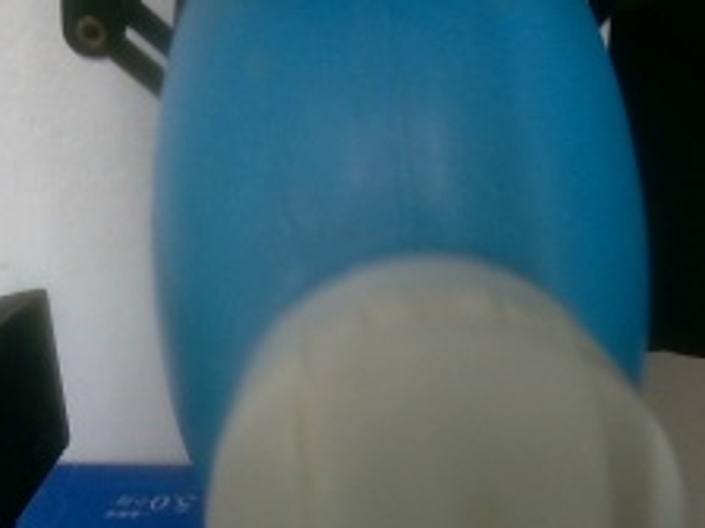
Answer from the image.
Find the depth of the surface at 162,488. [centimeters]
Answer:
Roughly 27.6 centimeters.
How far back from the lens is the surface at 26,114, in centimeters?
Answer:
Roughly 25.1 centimeters from the viewpoint.
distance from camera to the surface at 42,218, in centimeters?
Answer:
Approximately 26.3 centimeters.
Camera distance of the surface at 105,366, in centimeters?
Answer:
It's about 28.1 centimeters away.
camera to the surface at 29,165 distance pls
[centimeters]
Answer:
Roughly 25.7 centimeters.
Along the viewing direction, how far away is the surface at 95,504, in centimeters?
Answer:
I'd estimate 26.6 centimeters.
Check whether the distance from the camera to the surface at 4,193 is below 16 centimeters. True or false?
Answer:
False
